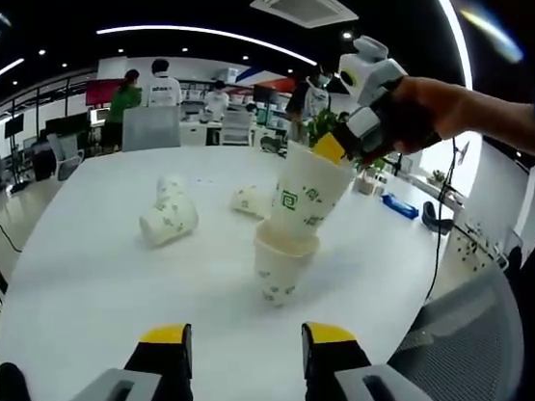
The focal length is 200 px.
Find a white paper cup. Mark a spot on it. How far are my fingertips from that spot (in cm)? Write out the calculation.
Where the fingertips would meet: pixel (242, 309), depth: about 12.4 cm
White paper cup: pixel (248, 200), depth: about 44.1 cm
Ahead = object depth - fingertip depth = 44.1 - 12.4 = 31.7 cm
Right of the fingertips: about 0.7 cm
Down from the fingertips: about -11.6 cm
Total distance = sqrt(ahead^2 + right^2 + down^2) = sqrt(31.7^2 + 0.7^2 + (-11.6)^2) = 33.8 cm
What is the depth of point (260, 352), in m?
0.199
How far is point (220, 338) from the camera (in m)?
0.208
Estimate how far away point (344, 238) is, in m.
0.426
